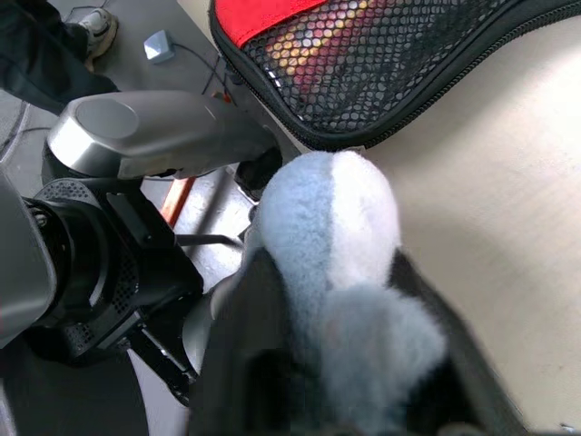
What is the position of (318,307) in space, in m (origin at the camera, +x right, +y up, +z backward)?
(0.006, -0.016, -0.064)

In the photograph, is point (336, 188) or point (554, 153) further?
point (554, 153)

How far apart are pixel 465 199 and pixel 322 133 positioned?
0.075 meters

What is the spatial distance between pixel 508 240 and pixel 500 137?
1.92 inches

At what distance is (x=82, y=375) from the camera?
17.8 centimetres

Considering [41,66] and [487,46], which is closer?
[487,46]

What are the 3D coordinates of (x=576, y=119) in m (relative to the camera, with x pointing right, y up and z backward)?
(0.135, 0.045, -0.164)

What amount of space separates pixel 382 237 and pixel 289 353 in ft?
0.098

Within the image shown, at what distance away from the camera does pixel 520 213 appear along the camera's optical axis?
0.542 feet

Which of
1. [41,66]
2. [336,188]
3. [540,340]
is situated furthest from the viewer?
[41,66]

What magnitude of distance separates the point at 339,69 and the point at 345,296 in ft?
0.480

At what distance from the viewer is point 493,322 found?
0.537ft

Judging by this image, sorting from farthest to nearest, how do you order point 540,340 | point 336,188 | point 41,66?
point 41,66, point 540,340, point 336,188

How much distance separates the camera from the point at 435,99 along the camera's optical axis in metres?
0.171

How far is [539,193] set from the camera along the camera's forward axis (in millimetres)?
164

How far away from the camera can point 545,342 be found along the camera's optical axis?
0.522 feet

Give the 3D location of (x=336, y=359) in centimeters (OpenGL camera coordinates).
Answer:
(0.9, -2.4, -6.1)

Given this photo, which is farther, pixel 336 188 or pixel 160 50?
pixel 160 50

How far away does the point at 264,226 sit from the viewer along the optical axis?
7.7cm

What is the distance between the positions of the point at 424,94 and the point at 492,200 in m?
0.059

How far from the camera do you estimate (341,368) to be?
60 millimetres

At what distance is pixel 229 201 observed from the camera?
95.5cm
